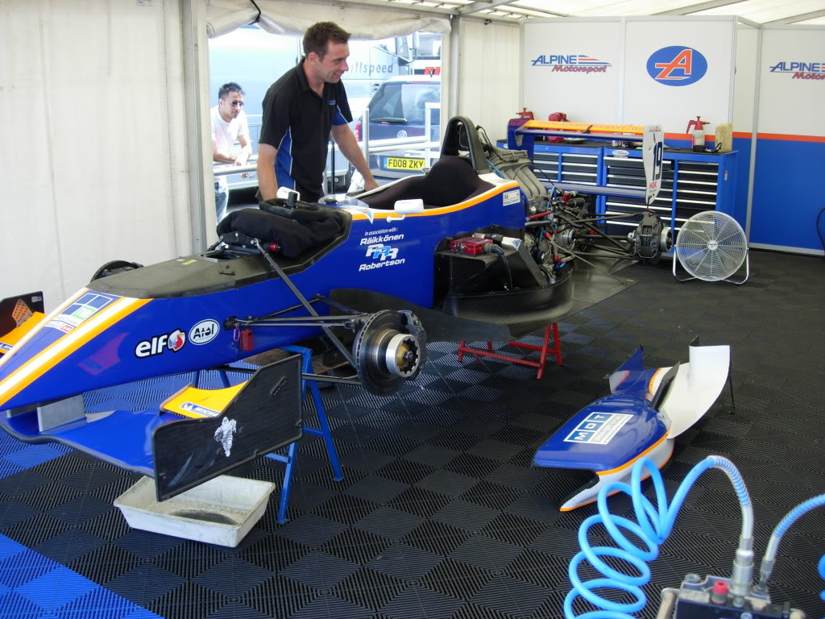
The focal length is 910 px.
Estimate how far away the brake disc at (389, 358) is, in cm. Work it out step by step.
Endpoints: (386, 309), (386, 395)
True size ≈ 27.5 cm
Size in the image = 395 - 309 = 86 px
Depth = focal length · true size / size in the image = 910 · 27.5 / 86 = 291.0 cm
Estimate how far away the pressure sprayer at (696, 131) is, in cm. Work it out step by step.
Endpoints: (697, 116), (695, 151)
True size ≈ 28.7 cm
Size in the image = √((697 - 695)² + (151 - 116)²) = 35 px
Depth = focal length · true size / size in the image = 910 · 28.7 / 35 = 746.2 cm
